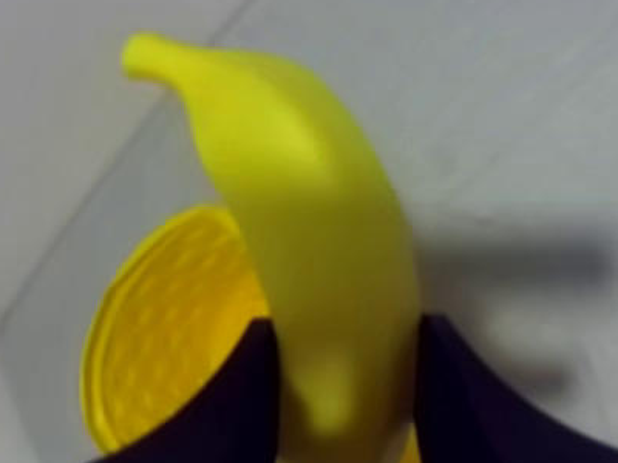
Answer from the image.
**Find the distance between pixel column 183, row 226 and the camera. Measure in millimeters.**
305 millimeters

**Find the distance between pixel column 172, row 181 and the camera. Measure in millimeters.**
479 millimeters

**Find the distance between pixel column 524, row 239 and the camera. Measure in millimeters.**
331 millimeters

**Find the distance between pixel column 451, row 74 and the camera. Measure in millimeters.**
358 millimeters

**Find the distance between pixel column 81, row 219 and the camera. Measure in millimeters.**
535 millimeters

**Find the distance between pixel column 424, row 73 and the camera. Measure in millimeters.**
368 millimeters

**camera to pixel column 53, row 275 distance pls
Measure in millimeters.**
547 millimeters

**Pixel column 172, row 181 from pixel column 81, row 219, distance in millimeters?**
121 millimeters

